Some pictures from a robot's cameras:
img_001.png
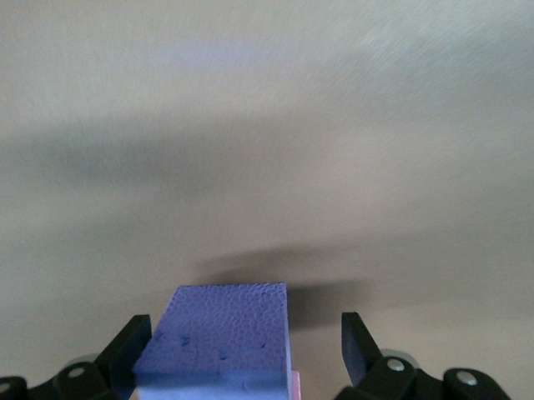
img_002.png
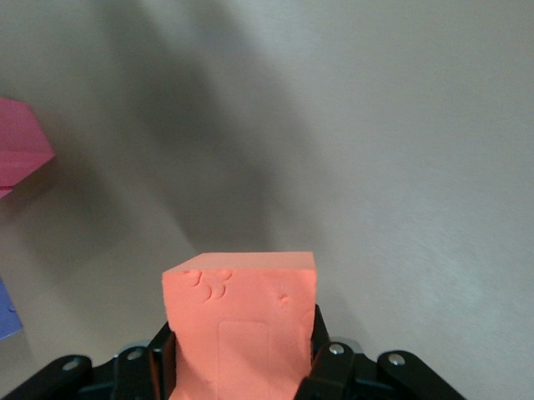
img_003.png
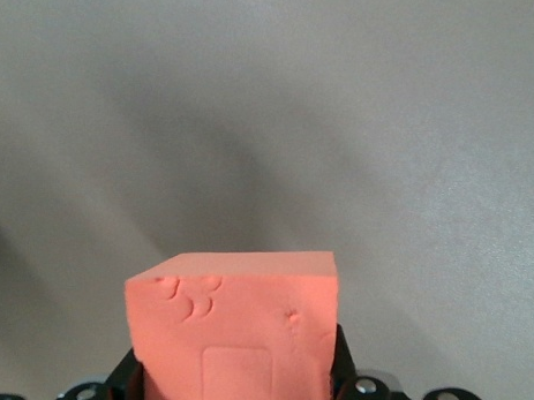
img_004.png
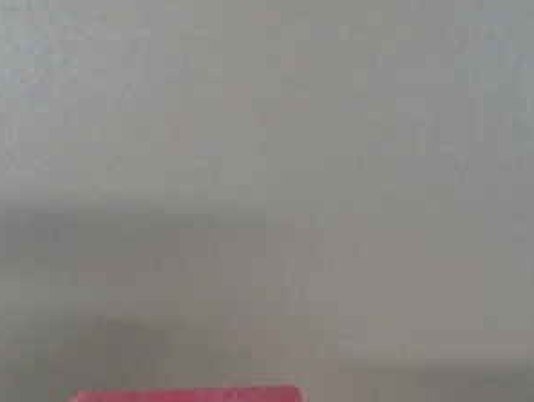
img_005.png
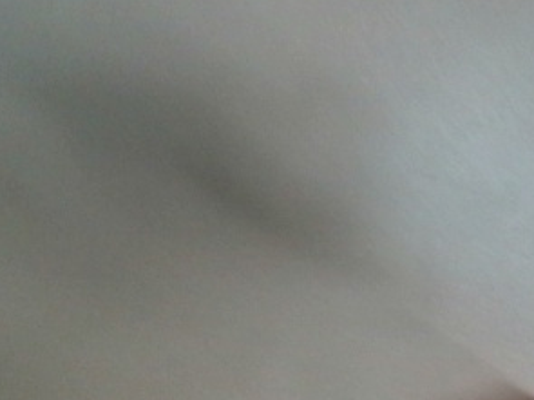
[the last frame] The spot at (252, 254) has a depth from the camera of 32.8 centimeters.
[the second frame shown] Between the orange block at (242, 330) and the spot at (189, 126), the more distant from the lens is the spot at (189, 126).
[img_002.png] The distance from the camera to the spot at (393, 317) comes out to 26.0 centimeters.
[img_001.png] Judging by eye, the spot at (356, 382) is 12.1 centimeters from the camera.
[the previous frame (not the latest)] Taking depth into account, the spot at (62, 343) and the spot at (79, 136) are 9.9 centimeters apart.
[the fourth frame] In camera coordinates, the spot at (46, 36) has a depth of 32.0 centimeters.
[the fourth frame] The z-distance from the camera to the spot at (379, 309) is 30.8 centimeters.
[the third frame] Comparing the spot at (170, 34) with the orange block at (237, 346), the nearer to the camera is the orange block at (237, 346).
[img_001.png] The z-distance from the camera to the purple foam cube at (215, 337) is 13.7 centimeters.
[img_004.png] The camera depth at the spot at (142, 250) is 32.2 centimeters.
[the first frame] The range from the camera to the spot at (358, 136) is 14.8 centimeters.
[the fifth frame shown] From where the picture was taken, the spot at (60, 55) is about 32.9 centimeters away.
